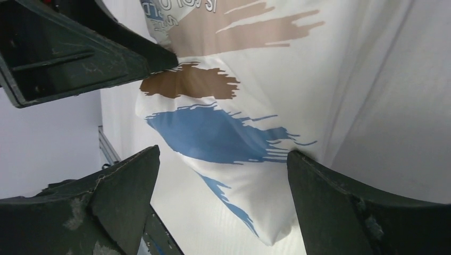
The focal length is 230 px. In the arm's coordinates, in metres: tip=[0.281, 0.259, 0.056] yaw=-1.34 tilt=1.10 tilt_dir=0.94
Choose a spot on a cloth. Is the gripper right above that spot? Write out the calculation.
Cloth: pixel (228, 122)
Where the gripper would land: (239, 151)
Gap right in the picture: about -0.011 m
Gap up in the picture: about 0.019 m
Picture right, in the arm's axes = (cos(yaw), sin(yaw)) = (cos(-1.34), sin(-1.34)) = (0.229, -0.973)
Picture up, in the arm's axes = (-sin(yaw), cos(yaw)) = (0.973, 0.229)
Move = gap right * picture right + gap up * picture up = -0.011 * (0.229, -0.973) + 0.019 * (0.973, 0.229) = (0.016, 0.015) m
Goal = tip + move = (0.281, 0.259) + (0.016, 0.015) = (0.297, 0.274) m
Distance to move = sqrt(0.016^2 + 0.015^2) = 0.022 m
Lined up (within 0.02 m)? 0.022 >= 0.02, so no
